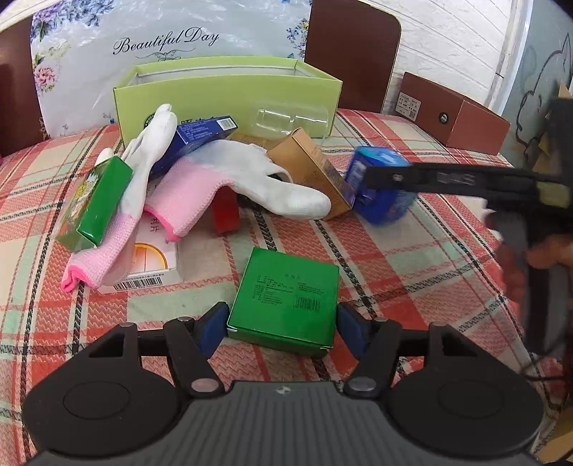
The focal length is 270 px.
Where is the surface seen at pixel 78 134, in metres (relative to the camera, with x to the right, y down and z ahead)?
(-0.335, -0.178, 0.315)

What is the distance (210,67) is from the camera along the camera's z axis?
1.155ft

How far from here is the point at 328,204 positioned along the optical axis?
191mm

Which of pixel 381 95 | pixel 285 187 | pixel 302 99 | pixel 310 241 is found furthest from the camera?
pixel 381 95

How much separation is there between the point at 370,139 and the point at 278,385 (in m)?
0.41

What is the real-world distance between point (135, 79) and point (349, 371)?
0.44 metres

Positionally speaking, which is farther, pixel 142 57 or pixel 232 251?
pixel 142 57

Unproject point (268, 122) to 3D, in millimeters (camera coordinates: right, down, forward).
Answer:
(-16, -133, 275)

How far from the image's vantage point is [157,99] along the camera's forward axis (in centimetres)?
23.8

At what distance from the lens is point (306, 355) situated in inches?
5.86

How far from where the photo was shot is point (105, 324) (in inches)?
5.59

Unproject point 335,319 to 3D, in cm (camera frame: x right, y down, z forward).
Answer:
(3.1, 4.5, 14.9)

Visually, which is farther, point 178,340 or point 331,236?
point 331,236

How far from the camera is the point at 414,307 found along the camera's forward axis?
0.19m

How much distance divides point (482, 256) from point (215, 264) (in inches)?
11.15

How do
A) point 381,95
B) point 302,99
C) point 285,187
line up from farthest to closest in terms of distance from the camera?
point 381,95 → point 302,99 → point 285,187

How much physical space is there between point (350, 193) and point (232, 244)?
0.362 feet

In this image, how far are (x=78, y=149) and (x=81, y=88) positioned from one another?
0.419ft

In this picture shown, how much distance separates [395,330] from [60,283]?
22.5 cm

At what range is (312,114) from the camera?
0.30 m

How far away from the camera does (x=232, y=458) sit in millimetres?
37

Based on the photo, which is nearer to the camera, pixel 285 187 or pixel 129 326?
pixel 129 326

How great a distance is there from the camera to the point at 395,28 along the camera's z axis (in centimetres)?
37.9
